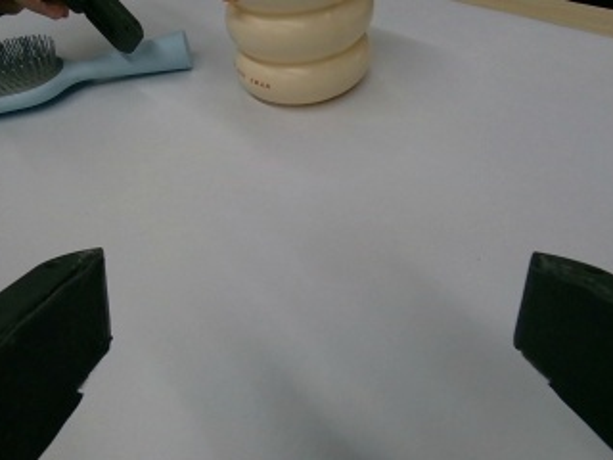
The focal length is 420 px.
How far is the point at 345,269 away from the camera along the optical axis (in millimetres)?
212

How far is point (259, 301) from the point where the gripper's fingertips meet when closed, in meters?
0.096

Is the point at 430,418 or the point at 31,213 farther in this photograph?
the point at 31,213

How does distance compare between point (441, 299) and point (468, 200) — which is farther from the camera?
point (468, 200)

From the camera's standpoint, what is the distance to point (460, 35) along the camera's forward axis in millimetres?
355

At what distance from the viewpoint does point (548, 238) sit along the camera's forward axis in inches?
8.52

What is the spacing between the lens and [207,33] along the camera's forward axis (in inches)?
15.62

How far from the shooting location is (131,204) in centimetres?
25.2

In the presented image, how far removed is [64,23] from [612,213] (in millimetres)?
525

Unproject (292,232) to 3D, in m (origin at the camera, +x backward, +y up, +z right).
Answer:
(-0.229, -0.002, -0.008)

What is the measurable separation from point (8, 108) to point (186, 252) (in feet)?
0.758

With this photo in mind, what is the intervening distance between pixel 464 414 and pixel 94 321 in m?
0.144

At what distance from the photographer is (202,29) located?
402mm

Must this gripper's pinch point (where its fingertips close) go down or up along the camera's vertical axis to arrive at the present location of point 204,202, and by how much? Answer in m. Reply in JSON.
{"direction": "up", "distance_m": 0.023}

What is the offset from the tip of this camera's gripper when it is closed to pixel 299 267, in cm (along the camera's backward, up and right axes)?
(-10.1, -1.3, -0.3)

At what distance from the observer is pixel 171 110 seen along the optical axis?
315mm

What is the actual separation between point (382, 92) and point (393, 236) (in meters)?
0.135

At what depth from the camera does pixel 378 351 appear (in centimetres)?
18.3

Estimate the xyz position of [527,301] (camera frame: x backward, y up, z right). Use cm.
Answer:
(-9.2, -1.5, 4.7)

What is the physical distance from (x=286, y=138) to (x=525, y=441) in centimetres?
20.8

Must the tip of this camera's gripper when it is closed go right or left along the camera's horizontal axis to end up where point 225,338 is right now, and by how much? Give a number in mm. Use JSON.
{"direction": "left", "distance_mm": 37}

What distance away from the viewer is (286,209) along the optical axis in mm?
240

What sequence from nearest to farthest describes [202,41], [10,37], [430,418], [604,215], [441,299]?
1. [430,418]
2. [441,299]
3. [604,215]
4. [202,41]
5. [10,37]

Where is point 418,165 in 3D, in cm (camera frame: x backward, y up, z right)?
(-25.7, 3.9, 6.7)

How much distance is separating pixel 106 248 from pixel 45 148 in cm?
12.8

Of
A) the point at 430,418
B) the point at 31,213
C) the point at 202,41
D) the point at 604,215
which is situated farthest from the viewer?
the point at 202,41

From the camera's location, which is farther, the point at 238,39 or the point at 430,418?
the point at 238,39
